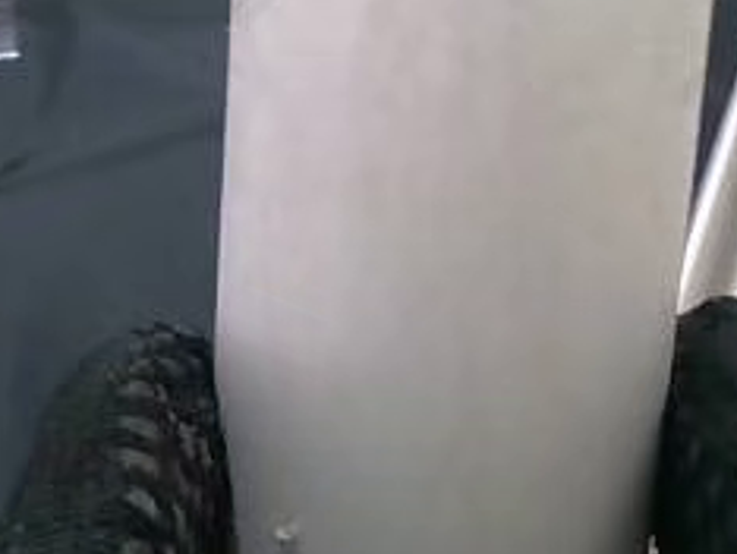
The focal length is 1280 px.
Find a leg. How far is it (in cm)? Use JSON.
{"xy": [474, 51], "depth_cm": 7.5}
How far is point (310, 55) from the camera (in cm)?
7.9
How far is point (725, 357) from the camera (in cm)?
8.4
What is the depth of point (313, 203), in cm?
8.1
